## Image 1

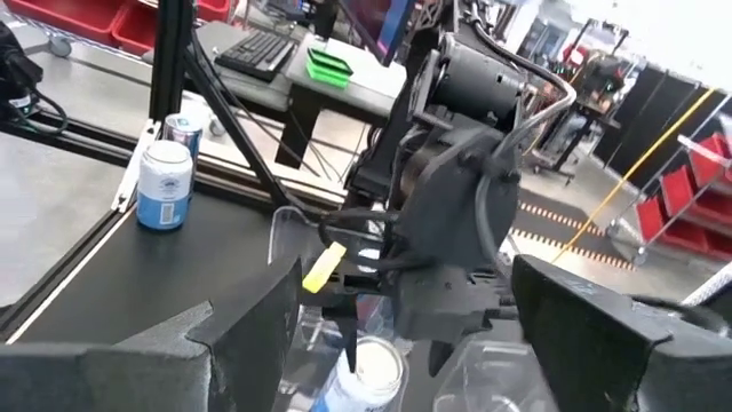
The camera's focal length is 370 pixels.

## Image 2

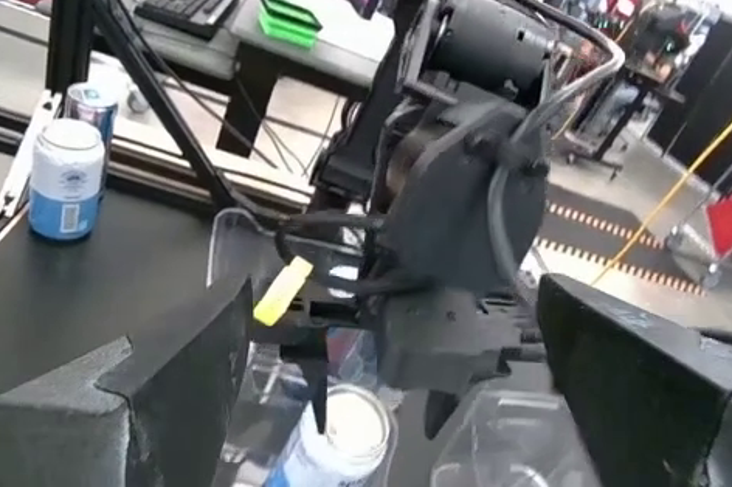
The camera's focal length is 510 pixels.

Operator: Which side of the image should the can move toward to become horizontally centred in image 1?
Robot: right
